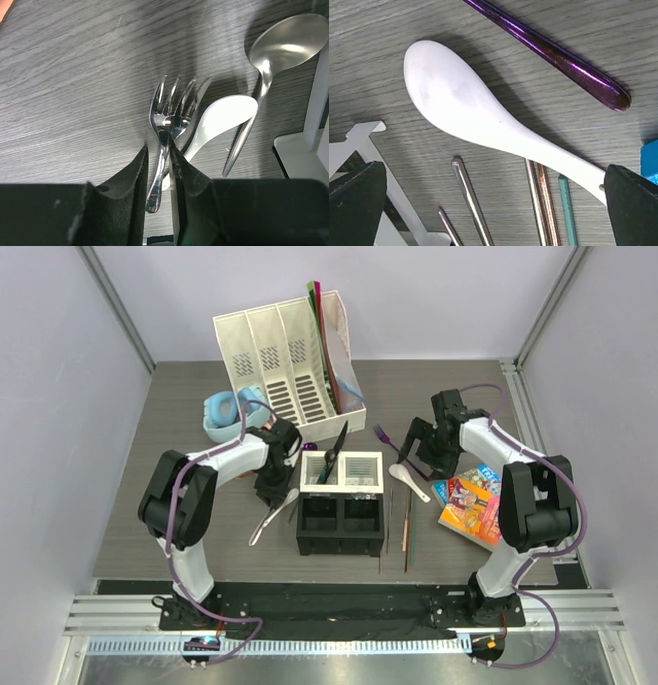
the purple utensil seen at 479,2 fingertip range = 6.8 centimeters
